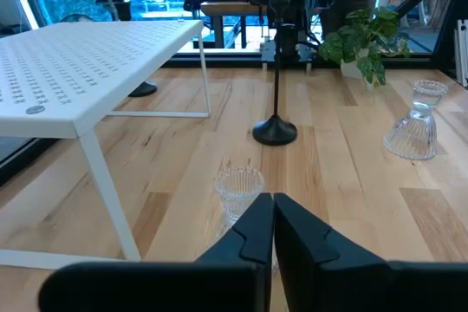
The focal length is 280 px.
Prompt: Fingertips to the white platform @ (54, 74), what's the distance, in meters?
Response: 0.224 meters

Prompt: Robot, how far are your fingertips from the black holder @ (274, 133), in meters?
Response: 0.328 meters

